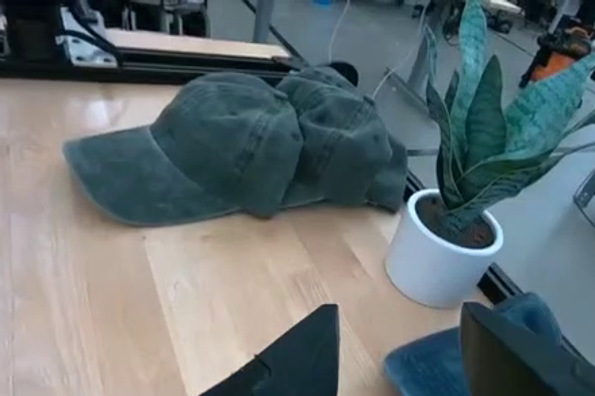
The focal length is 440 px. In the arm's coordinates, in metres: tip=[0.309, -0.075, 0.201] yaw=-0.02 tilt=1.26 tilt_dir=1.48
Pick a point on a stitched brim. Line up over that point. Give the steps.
Stitched brim: pixel (134, 184)
Spot straight below the gripper: below the picture
Error right in the picture ≈ -0.179 m
Error up in the picture ≈ 0.263 m
Picture right, in the arm's axes = (cos(yaw), sin(yaw)) = (cos(-0.02), sin(-0.02)) = (1.000, -0.020)
Picture up, in the arm's axes = (-sin(yaw), cos(yaw)) = (0.020, 1.000)
Move = error right * picture right + error up * picture up = -0.179 * (1.000, -0.020) + 0.263 * (0.020, 1.000) = (-0.174, 0.267) m
New position = tip + move = (0.309, -0.075) + (-0.174, 0.267) = (0.135, 0.192) m
Length of the move = sqrt((-0.174)^2 + 0.267^2) = 0.319 m
Lined up before the move (within 0.02 m)? 0.319 >= 0.02, so no
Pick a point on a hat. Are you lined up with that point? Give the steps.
Hat: pixel (252, 147)
Spot straight below the gripper: below the picture
Error right in the picture ≈ -0.084 m
Error up in the picture ≈ 0.299 m
Picture right, in the arm's axes = (cos(yaw), sin(yaw)) = (cos(-0.02), sin(-0.02)) = (1.000, -0.020)
Picture up, in the arm's axes = (-sin(yaw), cos(yaw)) = (0.020, 1.000)
Move = error right * picture right + error up * picture up = -0.084 * (1.000, -0.020) + 0.299 * (0.020, 1.000) = (-0.078, 0.301) m
New position = tip + move = (0.309, -0.075) + (-0.078, 0.301) = (0.231, 0.226) m
Length of the move = sqrt((-0.078)^2 + 0.301^2) = 0.311 m
Lined up (within 0.02 m)? 0.311 >= 0.02, so no
